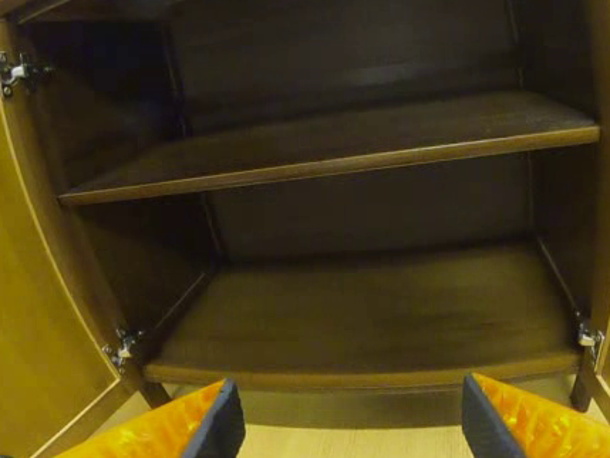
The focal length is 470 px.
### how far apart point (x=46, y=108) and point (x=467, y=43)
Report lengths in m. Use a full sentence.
As the crow flies, point (x=46, y=108) to point (x=467, y=43) is 0.526 m.

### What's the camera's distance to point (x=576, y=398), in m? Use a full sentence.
Point (x=576, y=398) has a depth from the camera of 0.433 m.

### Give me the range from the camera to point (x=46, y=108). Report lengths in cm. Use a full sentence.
Seen from the camera, point (x=46, y=108) lies at a depth of 40.7 cm.

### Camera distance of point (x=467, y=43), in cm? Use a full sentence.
Point (x=467, y=43) has a depth from the camera of 53.1 cm.

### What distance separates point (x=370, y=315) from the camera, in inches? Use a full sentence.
Point (x=370, y=315) appears at a camera distance of 22.4 in.

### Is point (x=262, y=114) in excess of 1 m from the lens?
no

